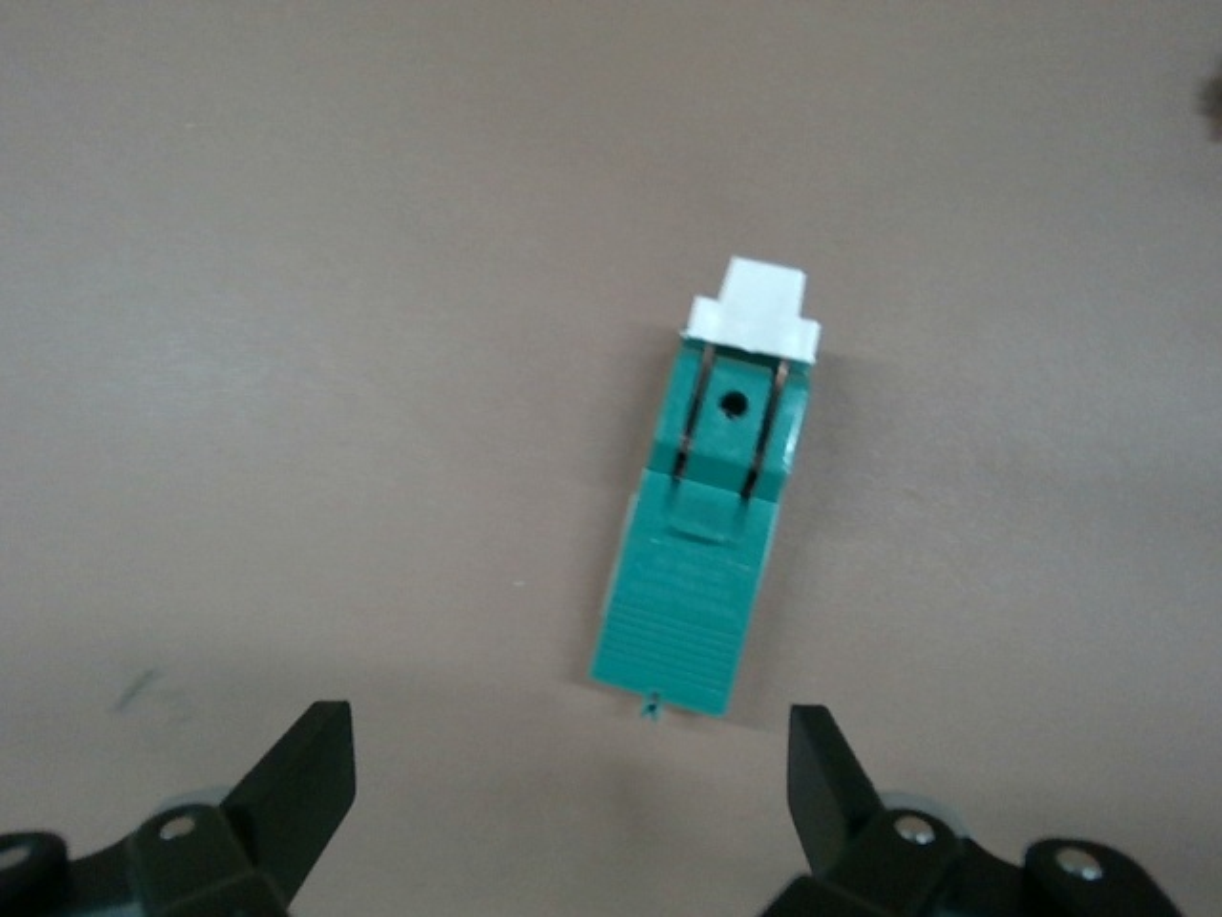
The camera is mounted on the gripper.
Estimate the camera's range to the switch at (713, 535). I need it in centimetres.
Approx. 22.7 centimetres.
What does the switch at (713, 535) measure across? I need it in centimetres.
Approx. 4.3 centimetres.
